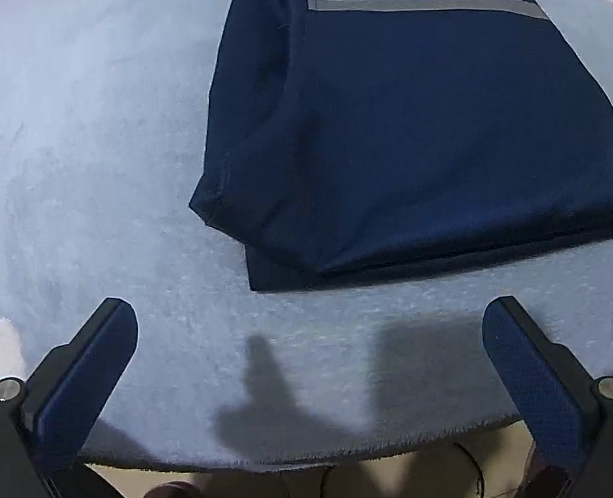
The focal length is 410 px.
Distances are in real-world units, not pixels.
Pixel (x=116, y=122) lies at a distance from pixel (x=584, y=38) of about 422 millimetres.
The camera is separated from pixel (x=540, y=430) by 72 millimetres.
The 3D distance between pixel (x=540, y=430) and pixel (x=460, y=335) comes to 108 millimetres.
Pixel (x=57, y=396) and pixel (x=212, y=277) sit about 126 millimetres from each other.
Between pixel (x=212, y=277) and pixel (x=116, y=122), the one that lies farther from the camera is pixel (x=116, y=122).
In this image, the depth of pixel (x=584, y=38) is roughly 292 millimetres.
